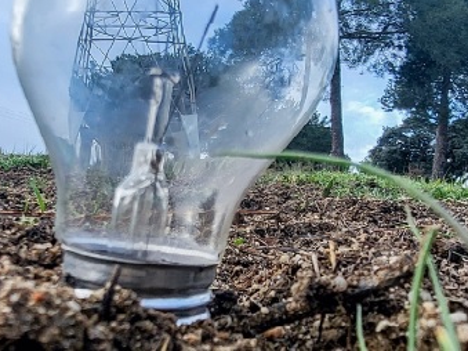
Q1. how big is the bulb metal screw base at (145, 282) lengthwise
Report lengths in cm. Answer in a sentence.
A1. Physically, the bulb metal screw base at (145, 282) is about 2.7 centimeters in length.

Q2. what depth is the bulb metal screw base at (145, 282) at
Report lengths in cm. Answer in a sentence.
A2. The distance between the lens and the bulb metal screw base at (145, 282) is 19.6 centimeters.

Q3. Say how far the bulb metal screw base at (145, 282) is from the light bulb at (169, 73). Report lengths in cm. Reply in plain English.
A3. Straight-line distance, the bulb metal screw base at (145, 282) to the light bulb at (169, 73): 4.6 centimeters.

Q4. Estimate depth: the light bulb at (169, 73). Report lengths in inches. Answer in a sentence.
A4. Seen from the camera, the light bulb at (169, 73) lies at a depth of 8.8 inches.

